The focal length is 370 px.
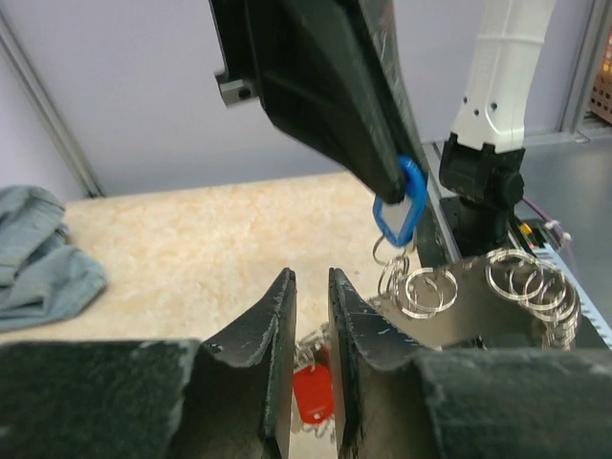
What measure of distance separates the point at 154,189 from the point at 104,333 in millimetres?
462

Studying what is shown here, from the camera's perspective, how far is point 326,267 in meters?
0.523

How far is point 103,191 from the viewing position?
885 millimetres

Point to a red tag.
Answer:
(315, 394)

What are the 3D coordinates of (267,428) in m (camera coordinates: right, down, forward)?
(-0.008, 0.035, 0.066)

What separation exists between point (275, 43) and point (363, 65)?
0.143 feet

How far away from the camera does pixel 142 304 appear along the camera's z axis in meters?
0.517

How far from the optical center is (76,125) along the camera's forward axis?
0.787 metres

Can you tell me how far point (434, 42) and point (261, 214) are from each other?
433 millimetres

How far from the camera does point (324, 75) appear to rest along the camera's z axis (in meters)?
0.130

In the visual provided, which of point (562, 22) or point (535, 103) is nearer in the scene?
point (562, 22)

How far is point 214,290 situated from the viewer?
0.519 m

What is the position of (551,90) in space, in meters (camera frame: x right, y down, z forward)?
(0.442, -0.257, 0.680)

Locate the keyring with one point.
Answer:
(421, 290)

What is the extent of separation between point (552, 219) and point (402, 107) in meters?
0.506

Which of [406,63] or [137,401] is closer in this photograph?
[137,401]

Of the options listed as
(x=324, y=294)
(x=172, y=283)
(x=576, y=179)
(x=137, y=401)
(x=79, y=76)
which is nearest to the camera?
(x=137, y=401)

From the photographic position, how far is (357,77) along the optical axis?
0.122 meters

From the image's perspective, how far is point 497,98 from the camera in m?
0.382
